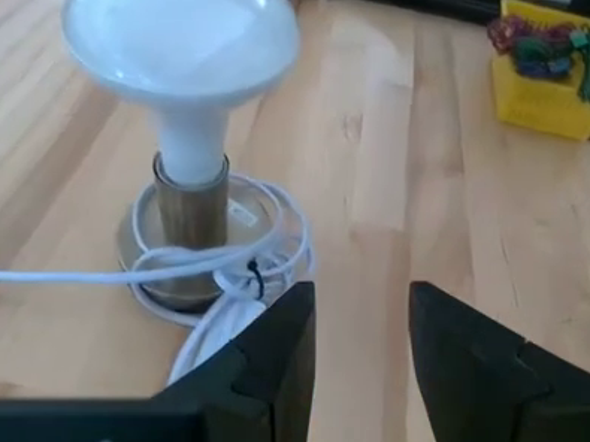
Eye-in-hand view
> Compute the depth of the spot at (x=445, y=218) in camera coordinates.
around 0.371 m
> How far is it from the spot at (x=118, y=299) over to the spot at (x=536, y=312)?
around 0.275 m
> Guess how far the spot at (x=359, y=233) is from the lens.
around 0.351 m
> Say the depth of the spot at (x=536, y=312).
around 0.323 m
